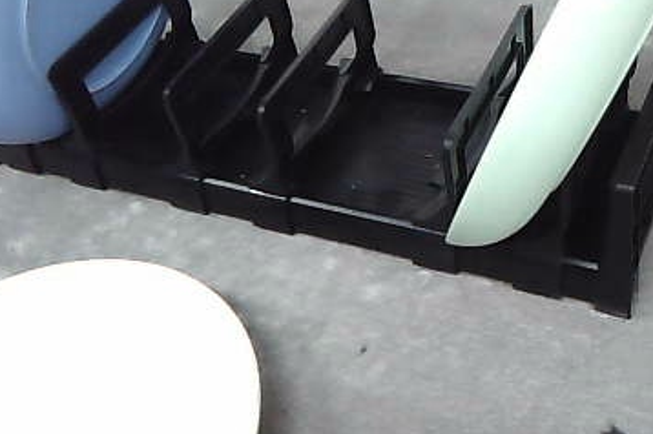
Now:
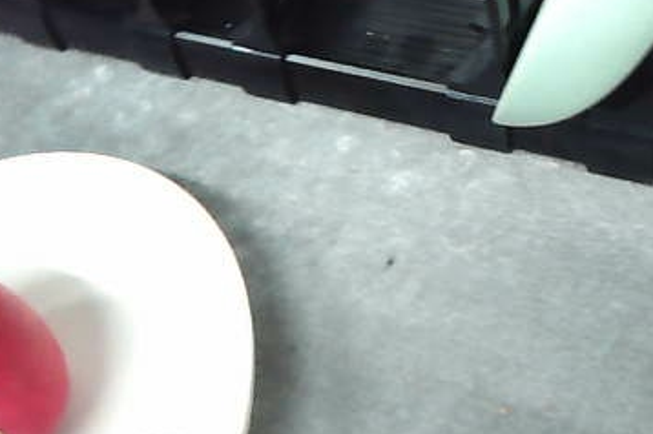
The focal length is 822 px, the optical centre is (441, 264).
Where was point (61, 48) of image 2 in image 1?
[102, 188]
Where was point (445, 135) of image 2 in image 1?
[408, 260]
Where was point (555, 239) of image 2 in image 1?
[488, 336]
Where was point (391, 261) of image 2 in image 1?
[364, 349]
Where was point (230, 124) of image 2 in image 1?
[240, 248]
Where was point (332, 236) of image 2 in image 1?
[319, 330]
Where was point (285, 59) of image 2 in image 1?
[289, 200]
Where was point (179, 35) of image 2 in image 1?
[206, 180]
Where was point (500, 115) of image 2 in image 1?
[449, 238]
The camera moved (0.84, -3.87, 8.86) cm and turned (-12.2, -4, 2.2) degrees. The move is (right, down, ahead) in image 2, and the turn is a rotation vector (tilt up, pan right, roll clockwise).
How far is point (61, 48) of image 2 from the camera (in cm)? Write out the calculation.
In image 1: (102, 188)
Lens distortion: small
Without the rotation = (102, 188) rotated by (12.2, 4, -2.2) degrees = (149, 22)
Shift in x = 149 - 61 = 88 px
Pixels from centre = 149 - 441 = -292 px
Depth = (focal length * move right - pixels from centre * move ahead) / shift = (822 * 0.84 - (-292) * 8.86) / 88 = (690.48 - (-2587.12)) / 88 = 3277.6 / 88 = 37.2 cm
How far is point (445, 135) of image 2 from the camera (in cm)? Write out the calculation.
In image 1: (408, 260)
Lens distortion: small
Without the rotation = (408, 260) rotated by (12.2, 4, -2.2) degrees = (462, 82)
Shift in y = 82 - 135 = -53 px
Pixels from centre = 82 - 264 = -182 px
Depth = (focal length * move down - pixels from centre * move ahead) / shift = (822 * (-3.87) - (-182) * 8.86) / (-53) = (-3181.14 - (-1612.52)) / (-53) = -1568.62 / (-53) = 29.6 cm
